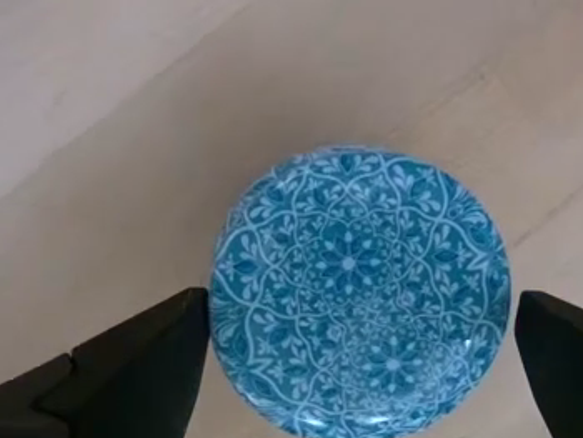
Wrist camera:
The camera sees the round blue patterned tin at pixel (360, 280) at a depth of 11 cm.
